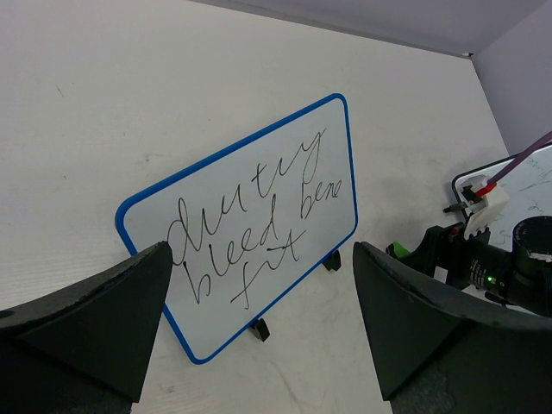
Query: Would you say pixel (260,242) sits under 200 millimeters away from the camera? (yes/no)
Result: no
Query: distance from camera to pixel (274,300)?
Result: 419 millimeters
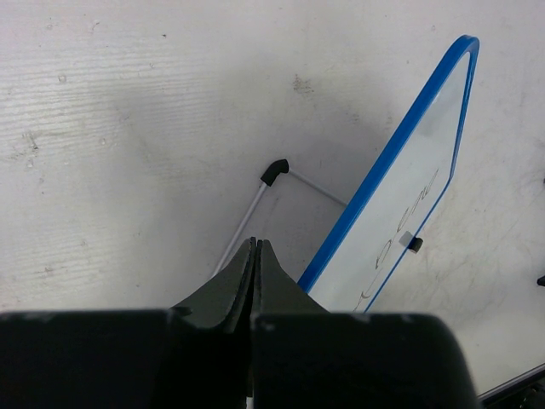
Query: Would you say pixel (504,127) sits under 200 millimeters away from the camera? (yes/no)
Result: no
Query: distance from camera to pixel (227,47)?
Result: 238 millimeters
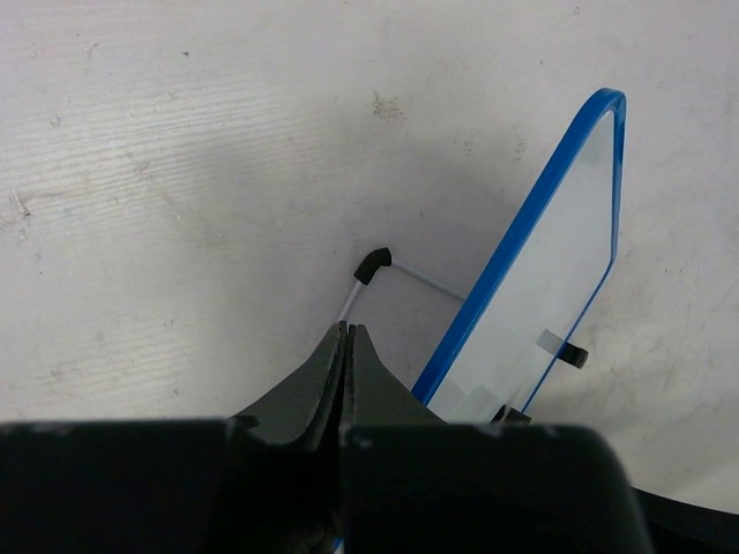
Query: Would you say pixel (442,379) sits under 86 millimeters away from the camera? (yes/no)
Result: no
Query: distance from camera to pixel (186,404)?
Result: 263 millimeters
